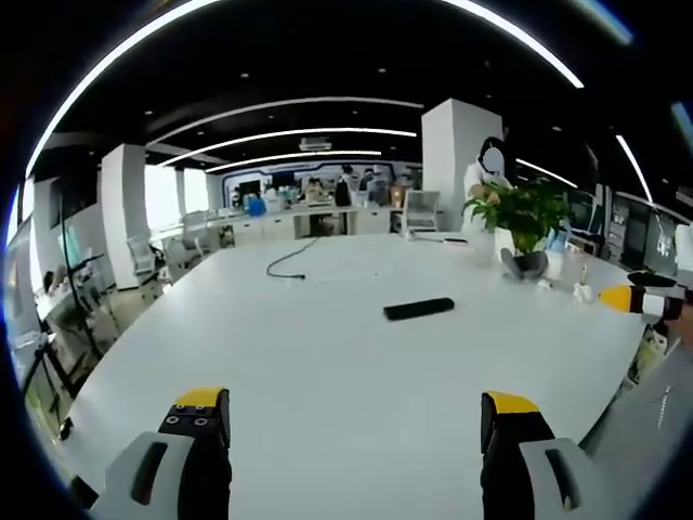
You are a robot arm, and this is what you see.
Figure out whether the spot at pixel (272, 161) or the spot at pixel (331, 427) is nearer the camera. the spot at pixel (331, 427)
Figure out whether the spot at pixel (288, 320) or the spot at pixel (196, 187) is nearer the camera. the spot at pixel (288, 320)
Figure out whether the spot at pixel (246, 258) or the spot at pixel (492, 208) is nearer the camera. the spot at pixel (492, 208)
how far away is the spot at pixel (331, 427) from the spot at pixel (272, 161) about 247.7 inches
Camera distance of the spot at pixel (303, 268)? about 27.8 inches
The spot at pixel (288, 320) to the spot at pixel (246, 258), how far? about 21.9 inches
